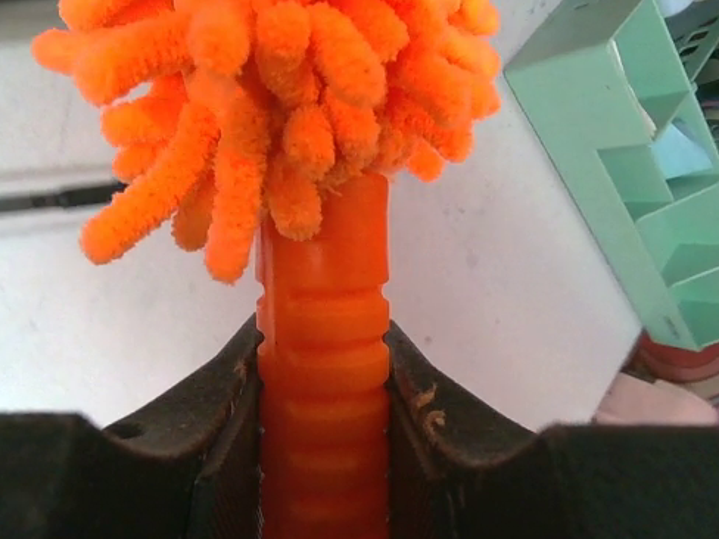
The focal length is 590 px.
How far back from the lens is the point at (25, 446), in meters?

Looks like 0.033 meters.

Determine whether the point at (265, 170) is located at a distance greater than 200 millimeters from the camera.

no

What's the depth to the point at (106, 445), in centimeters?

The camera is 4.0 centimeters from the point at (106, 445).

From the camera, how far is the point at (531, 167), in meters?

The point at (531, 167) sits about 0.479 meters away.

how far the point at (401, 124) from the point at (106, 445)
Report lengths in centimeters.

About 7.5 centimeters.

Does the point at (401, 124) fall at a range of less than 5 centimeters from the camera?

no

